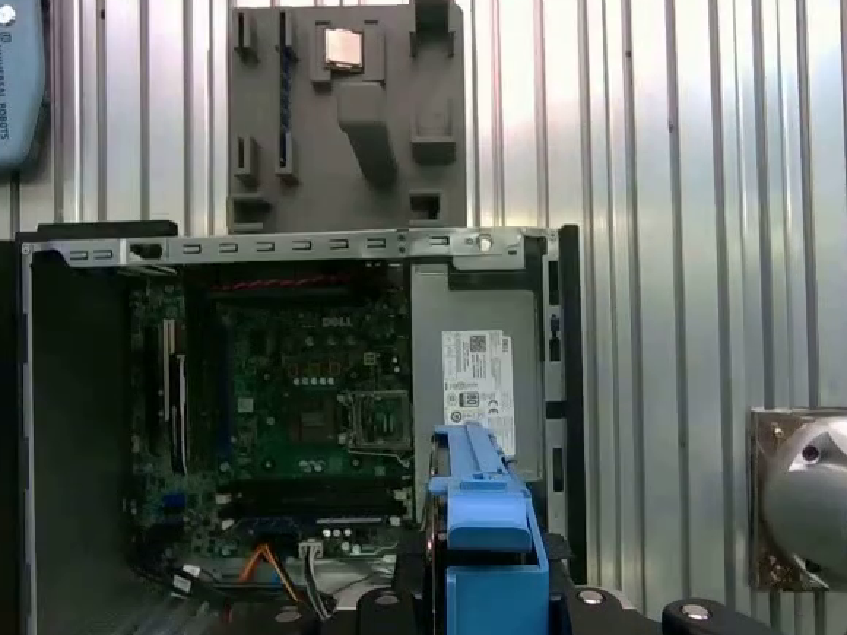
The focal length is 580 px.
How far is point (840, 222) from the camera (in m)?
0.519
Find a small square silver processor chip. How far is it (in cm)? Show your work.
Pixel: (342, 43)
Edge pixels: (343, 29), (343, 69)
Span in the image = 69 - 29 = 40 px
Actual span ≈ 3.5 cm
Depth = focal length * actual span / span in the image = 580 * 3.5 / 40 = 50.8 cm
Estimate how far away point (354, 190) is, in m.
0.512
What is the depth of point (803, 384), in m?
0.516
